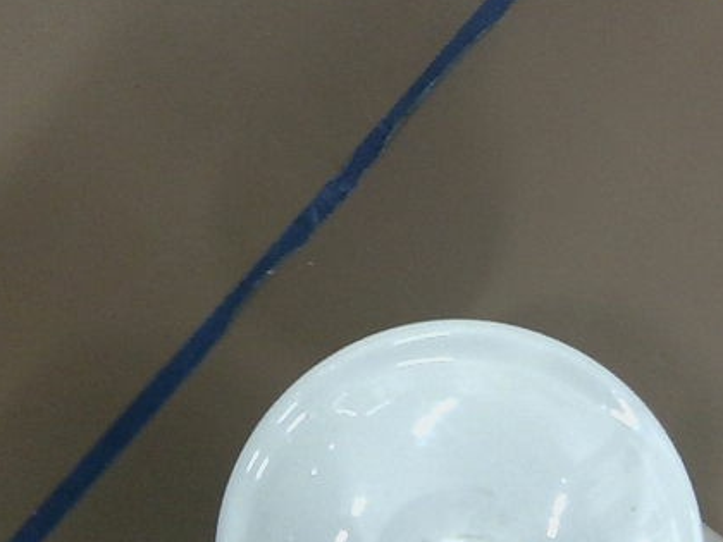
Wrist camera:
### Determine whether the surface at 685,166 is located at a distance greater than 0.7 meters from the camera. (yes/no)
no

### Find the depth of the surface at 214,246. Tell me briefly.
0.311 meters or so.

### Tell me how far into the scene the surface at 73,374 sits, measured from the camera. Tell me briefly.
Somewhere near 0.312 meters.

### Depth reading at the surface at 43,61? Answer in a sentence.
The depth is 0.315 meters.

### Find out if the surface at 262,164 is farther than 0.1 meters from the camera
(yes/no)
yes

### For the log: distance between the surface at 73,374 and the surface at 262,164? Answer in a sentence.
It's about 0.107 meters.

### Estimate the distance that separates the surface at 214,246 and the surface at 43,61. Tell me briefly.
roughly 0.099 meters

